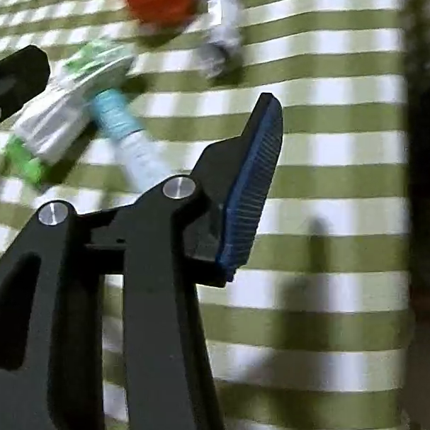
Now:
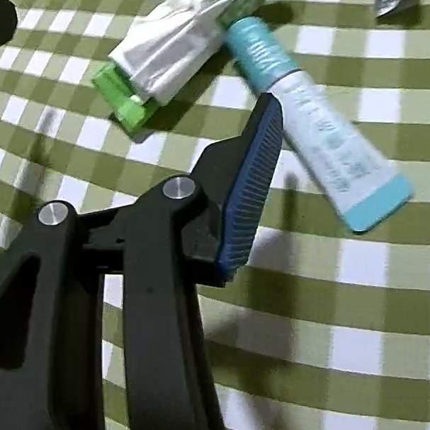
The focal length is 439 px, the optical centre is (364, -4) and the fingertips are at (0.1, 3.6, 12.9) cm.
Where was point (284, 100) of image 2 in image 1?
[125, 154]
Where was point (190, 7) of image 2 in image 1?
[63, 86]
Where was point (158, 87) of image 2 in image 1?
[44, 151]
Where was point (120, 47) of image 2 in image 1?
[19, 121]
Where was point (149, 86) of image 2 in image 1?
[38, 150]
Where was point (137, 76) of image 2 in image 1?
[30, 143]
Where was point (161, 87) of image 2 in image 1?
[47, 150]
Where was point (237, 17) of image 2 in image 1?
[100, 91]
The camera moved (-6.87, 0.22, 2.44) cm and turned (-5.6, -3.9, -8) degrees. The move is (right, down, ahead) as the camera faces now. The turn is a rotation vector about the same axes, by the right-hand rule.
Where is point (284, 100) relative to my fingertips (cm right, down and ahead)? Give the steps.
In image 1: (125, 154)
Lens distortion: too large to triangulate
Depth by eye ≈ 14.3 cm
Right of the camera = (x − centre x) × depth / focal length = (284 − 364) × 14.3 / 439 = -2.6 cm
Down from the camera = (y − centre y) × depth / focal length = (100 − (-4)) × 14.3 / 439 = 3.4 cm
Offset = (right, down, depth) − fingertips = (-2.6, 3.4, 14.3) − (0.1, 3.6, 12.9) = (-2.7, -0.2, 1.4) cm
Between the fingers? maybe
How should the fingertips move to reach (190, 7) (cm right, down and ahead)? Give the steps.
In image 1: (63, 86)
Lens distortion: too large to triangulate
Depth by eye ≈ 15.6 cm
Right of the camera ≈ -6.5 cm
Down from the camera ≈ 0.4 cm
Offset = (right, down, depth) − fingertips = (-6.5, 0.4, 15.6) − (0.1, 3.6, 12.9) = (-6.6, -3.2, 2.7) cm
Between the fingers? no
